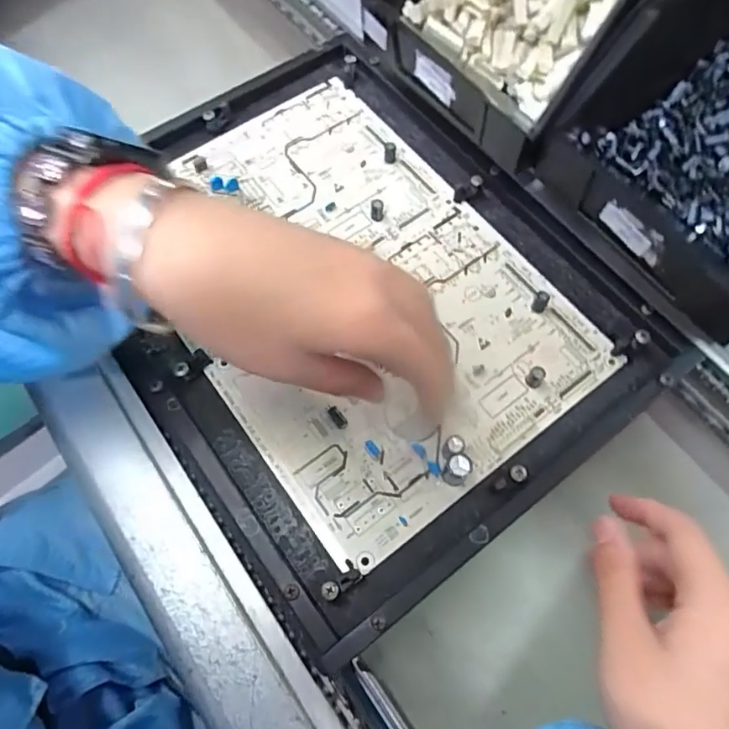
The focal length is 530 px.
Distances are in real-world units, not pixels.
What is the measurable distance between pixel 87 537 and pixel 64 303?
0.841ft

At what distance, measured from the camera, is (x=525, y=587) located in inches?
13.80

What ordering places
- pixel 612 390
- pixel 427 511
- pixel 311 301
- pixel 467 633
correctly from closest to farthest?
pixel 311 301 < pixel 427 511 < pixel 612 390 < pixel 467 633

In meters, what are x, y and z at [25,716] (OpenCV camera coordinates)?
(-0.158, 0.164, 0.247)

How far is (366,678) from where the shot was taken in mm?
304

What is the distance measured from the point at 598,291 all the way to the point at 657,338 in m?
0.044

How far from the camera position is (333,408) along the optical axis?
0.290m

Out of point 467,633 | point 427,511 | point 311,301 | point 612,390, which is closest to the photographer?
point 311,301

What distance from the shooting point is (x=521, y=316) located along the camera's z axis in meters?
0.318

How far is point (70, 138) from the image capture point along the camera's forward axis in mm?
181

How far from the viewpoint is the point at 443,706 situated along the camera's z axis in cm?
33.0

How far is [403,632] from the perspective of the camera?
0.349 m

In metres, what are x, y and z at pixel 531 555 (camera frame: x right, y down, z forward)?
(0.112, 0.129, 0.357)

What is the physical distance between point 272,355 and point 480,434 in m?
0.141

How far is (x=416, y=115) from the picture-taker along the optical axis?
37.8cm

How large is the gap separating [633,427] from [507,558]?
0.138 meters

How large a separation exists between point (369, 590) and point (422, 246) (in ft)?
0.669

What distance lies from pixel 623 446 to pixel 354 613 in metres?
0.245

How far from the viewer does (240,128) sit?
0.375m

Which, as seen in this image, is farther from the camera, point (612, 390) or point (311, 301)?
point (612, 390)

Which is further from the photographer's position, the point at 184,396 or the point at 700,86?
the point at 700,86

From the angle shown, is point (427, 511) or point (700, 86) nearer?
point (427, 511)

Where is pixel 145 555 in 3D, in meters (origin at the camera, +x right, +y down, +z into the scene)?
(-0.104, 0.091, 0.253)
